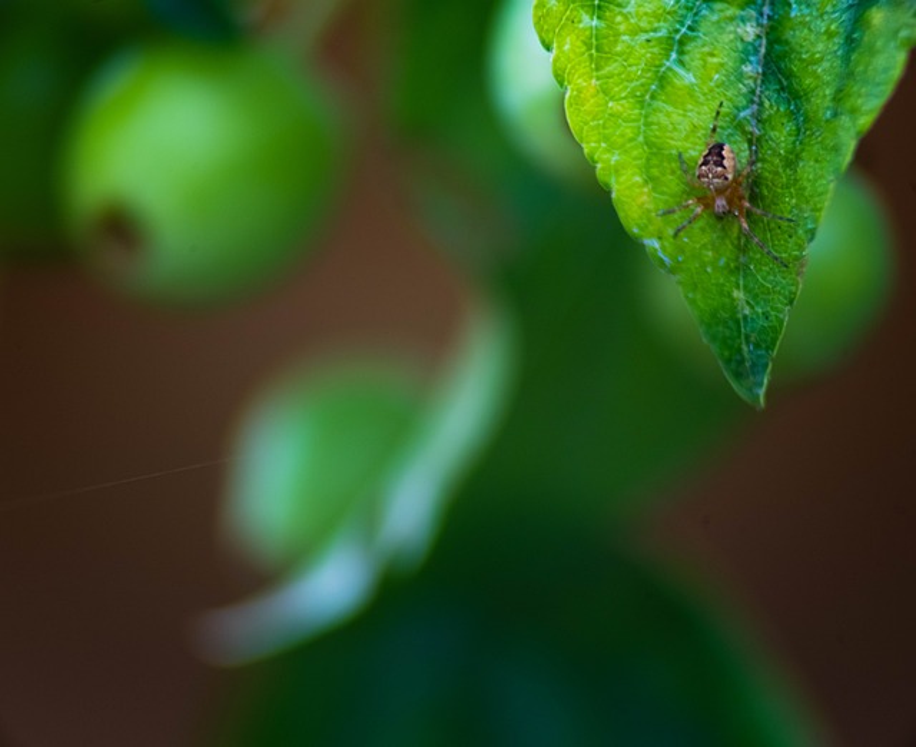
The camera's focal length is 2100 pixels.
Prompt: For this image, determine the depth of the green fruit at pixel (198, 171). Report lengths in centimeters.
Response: 17.6 centimeters

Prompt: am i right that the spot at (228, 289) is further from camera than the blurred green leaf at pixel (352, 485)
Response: no

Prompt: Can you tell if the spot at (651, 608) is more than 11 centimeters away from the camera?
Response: yes

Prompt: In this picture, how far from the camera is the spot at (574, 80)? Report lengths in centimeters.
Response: 11.5 centimeters

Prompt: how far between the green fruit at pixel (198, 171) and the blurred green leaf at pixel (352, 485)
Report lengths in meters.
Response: 0.060 meters

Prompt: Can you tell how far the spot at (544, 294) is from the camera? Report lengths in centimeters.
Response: 19.3 centimeters

